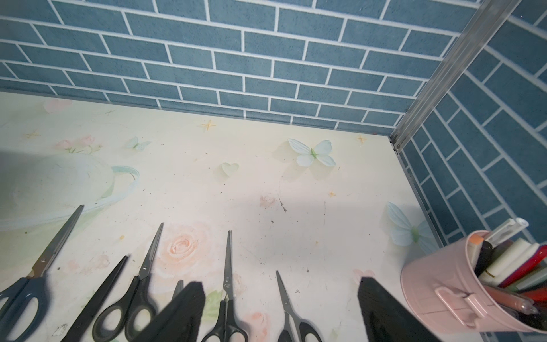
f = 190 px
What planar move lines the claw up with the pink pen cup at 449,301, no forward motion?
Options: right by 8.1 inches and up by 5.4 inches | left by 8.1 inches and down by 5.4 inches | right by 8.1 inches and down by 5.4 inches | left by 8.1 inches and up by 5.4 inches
right by 8.1 inches and down by 5.4 inches
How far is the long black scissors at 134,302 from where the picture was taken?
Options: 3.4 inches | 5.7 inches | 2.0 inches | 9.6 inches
9.6 inches
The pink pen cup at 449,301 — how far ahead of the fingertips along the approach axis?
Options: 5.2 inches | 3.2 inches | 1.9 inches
3.2 inches
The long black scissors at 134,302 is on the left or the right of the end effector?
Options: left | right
left
